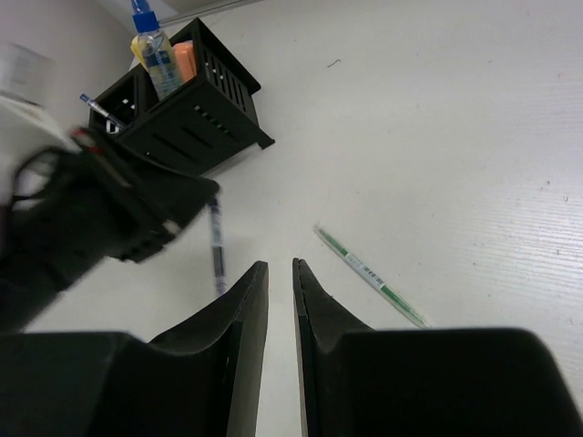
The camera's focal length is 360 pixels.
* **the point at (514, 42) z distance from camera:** 34.8 cm
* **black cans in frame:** No
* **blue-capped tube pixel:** (155, 50)
